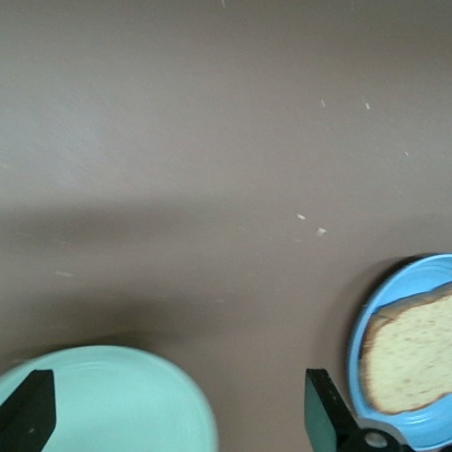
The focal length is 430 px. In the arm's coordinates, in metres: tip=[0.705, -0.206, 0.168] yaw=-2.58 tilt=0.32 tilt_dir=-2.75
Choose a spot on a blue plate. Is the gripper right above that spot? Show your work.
Blue plate: at (437, 426)
Spot straight below the gripper: (125, 270)
Error right in the image: about 0.308 m
Error up in the image: about -0.192 m
Image right, in the arm's axes = (cos(yaw), sin(yaw)) = (cos(-2.58), sin(-2.58)) = (-0.846, -0.533)
Image up, in the arm's axes = (-sin(yaw), cos(yaw)) = (0.533, -0.846)
Move = error right * image right + error up * image up = 0.308 * (-0.846, -0.533) + (-0.192) * (0.533, -0.846) = (-0.363, -0.002) m
New position = tip + move = (0.705, -0.206) + (-0.363, -0.002) = (0.342, -0.208) m
Distance to move = sqrt((-0.363)^2 + (-0.002)^2) = 0.363 m
Lined up (within 0.02 m)? 0.363 >= 0.02, so no
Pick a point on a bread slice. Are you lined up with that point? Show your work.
Bread slice: at (419, 342)
Spot straight below the gripper: (125, 270)
Error right in the image: about 0.264 m
Error up in the image: about -0.088 m
Image right, in the arm's axes = (cos(yaw), sin(yaw)) = (cos(-2.58), sin(-2.58)) = (-0.846, -0.533)
Image up, in the arm's axes = (-sin(yaw), cos(yaw)) = (0.533, -0.846)
Move = error right * image right + error up * image up = 0.264 * (-0.846, -0.533) + (-0.088) * (0.533, -0.846) = (-0.270, -0.066) m
New position = tip + move = (0.705, -0.206) + (-0.270, -0.066) = (0.435, -0.272) m
Distance to move = sqrt((-0.270)^2 + (-0.066)^2) = 0.278 m
Lined up (within 0.02 m)? 0.278 >= 0.02, so no
